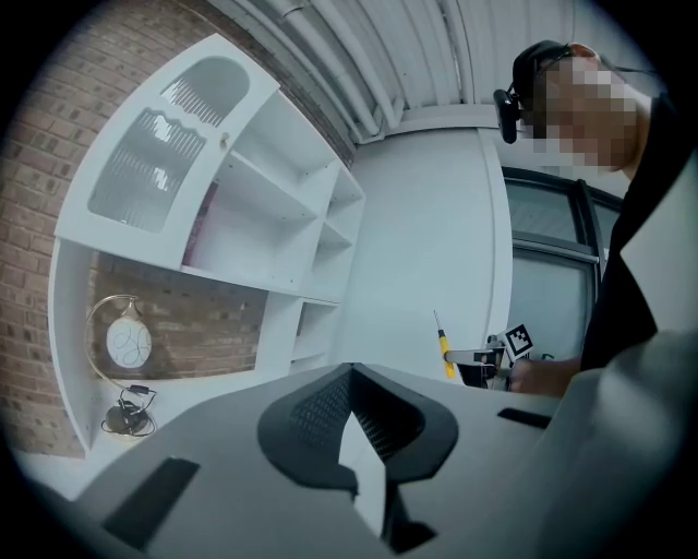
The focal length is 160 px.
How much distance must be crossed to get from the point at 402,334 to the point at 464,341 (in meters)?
0.323

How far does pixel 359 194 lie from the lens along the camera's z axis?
91.5 centimetres

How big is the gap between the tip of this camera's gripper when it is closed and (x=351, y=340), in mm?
929

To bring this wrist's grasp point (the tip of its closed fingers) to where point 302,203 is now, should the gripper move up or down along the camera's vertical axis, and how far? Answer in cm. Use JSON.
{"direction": "up", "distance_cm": 33.5}

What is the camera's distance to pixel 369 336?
0.936 meters

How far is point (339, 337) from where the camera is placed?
40.17 inches

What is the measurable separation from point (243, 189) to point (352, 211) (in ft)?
2.015

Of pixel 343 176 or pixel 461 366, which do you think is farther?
pixel 343 176

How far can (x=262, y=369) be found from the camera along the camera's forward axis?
0.667m

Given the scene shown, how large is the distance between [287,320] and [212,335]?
37.4cm

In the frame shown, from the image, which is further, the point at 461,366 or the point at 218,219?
the point at 218,219

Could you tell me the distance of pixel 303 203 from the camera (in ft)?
1.870

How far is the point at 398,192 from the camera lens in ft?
3.456

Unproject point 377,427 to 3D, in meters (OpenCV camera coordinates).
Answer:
(0.016, 0.084, 0.074)

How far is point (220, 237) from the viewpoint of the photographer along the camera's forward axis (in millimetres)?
530

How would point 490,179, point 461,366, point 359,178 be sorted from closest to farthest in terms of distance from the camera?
point 461,366
point 490,179
point 359,178

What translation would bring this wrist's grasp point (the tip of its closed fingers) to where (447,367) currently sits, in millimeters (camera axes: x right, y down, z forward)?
(208, 141, 194)

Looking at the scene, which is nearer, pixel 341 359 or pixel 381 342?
pixel 381 342

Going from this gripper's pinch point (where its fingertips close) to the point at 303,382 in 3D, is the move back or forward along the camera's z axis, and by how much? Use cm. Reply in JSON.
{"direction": "back", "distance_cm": 3.1}

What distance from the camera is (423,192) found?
966 millimetres

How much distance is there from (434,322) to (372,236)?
0.659 meters

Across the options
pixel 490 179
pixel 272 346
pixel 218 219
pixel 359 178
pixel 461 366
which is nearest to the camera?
pixel 461 366

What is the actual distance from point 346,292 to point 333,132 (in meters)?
1.274

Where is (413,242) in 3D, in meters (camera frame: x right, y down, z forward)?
(0.387, -0.219, 0.935)

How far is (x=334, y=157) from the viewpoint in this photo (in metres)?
0.676

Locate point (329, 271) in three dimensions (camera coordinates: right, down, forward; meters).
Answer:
(-0.111, -0.046, 0.931)

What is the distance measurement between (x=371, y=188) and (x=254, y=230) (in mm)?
927
